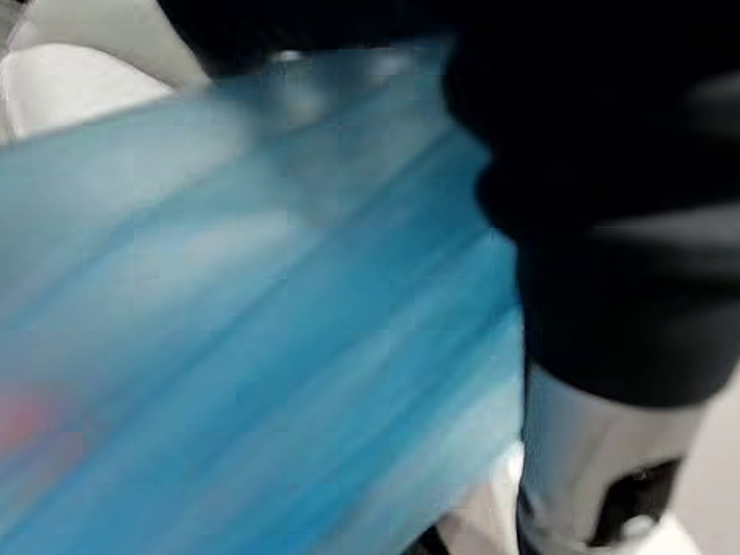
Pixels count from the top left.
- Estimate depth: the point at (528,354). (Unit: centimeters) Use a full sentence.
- The distance between the lens and the point at (528,354) is 6.7cm.
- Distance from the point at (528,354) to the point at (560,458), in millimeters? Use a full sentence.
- The real-world distance between the point at (560,458) and the point at (528,354) is approximately 16mm.
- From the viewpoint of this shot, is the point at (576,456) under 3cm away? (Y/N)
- N
